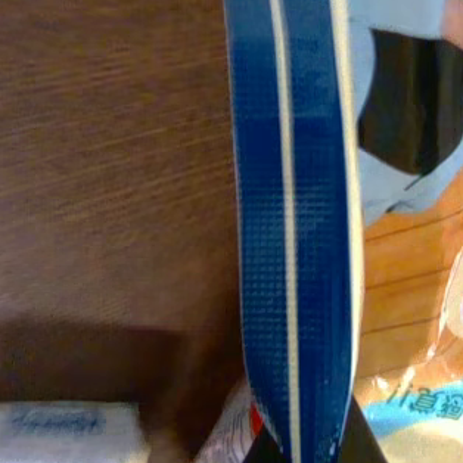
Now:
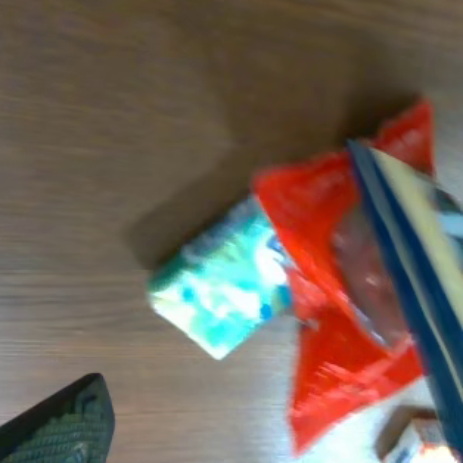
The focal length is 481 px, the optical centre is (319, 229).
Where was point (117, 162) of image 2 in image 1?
out of view
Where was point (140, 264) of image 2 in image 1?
out of view
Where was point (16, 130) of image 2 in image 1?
out of view
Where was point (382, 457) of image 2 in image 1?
out of view
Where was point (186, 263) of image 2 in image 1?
out of view
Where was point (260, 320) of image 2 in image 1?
out of view
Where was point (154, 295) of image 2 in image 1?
out of view
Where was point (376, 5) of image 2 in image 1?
out of view
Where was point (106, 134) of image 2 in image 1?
out of view
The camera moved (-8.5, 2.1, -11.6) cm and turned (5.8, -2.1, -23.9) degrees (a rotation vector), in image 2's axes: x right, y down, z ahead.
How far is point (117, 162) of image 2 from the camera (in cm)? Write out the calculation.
Match in image 1: out of view, so can't triangulate
Depth ≈ 21.7 cm
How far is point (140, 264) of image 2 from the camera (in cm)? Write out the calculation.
Match in image 1: out of view, so can't triangulate
Depth ≈ 24.2 cm
